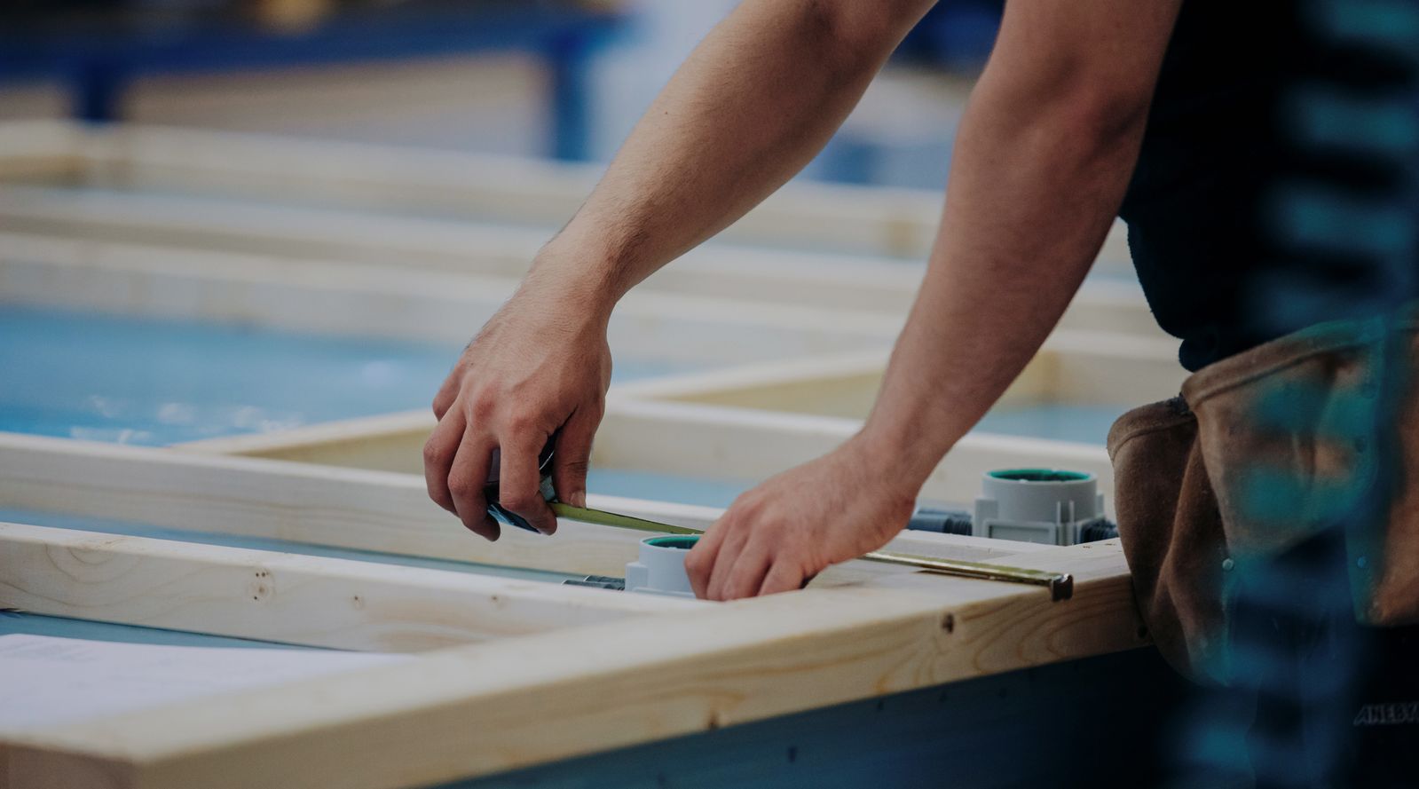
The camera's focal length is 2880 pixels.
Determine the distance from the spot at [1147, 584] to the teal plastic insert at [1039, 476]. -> 32 centimeters
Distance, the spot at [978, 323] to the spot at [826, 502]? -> 15 centimeters
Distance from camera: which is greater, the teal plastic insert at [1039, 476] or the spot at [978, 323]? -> the teal plastic insert at [1039, 476]
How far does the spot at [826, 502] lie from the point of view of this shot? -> 181 centimeters
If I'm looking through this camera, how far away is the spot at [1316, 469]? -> 179 centimeters
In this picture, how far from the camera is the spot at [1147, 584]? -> 190 centimeters
